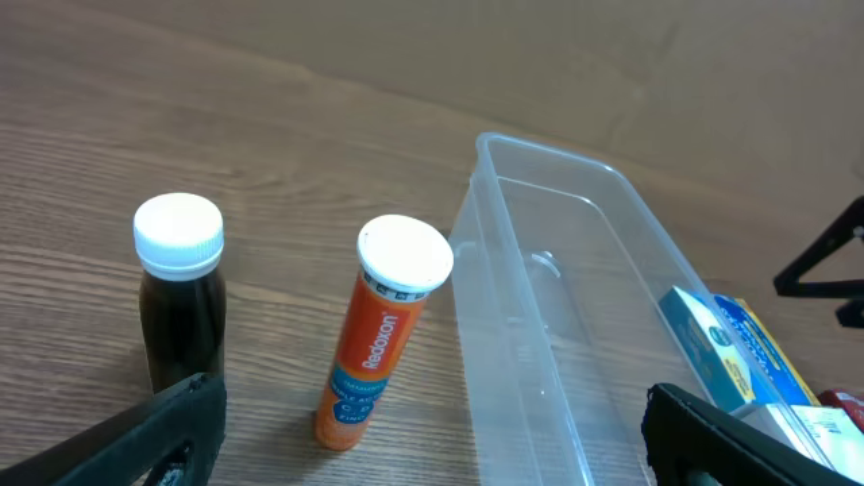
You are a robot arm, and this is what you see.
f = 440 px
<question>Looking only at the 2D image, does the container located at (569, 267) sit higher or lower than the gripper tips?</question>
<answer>higher</answer>
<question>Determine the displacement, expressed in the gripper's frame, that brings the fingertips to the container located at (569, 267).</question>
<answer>right: 12.5 cm, down: 12.6 cm and forward: 28.5 cm</answer>
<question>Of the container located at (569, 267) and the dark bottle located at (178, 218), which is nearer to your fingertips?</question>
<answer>dark bottle</answer>
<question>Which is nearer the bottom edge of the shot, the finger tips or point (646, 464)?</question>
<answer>point (646, 464)</answer>
